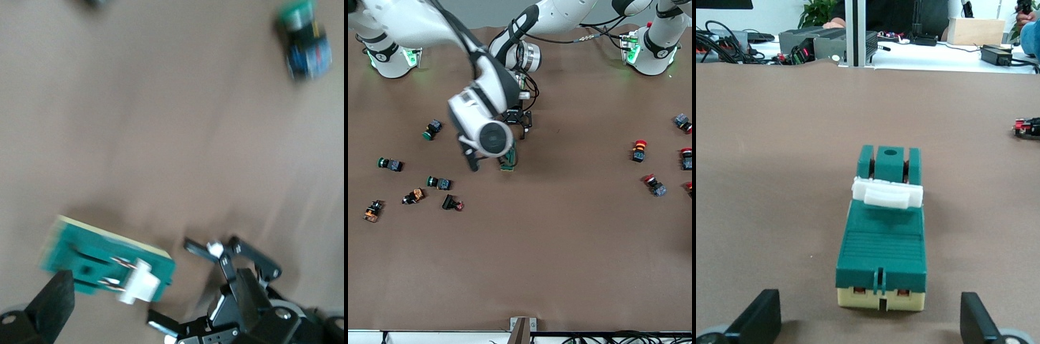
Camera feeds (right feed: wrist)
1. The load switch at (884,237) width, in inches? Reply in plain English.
It's about 1.7 in across.
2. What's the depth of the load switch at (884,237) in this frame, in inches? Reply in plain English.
Maybe 6.3 in.
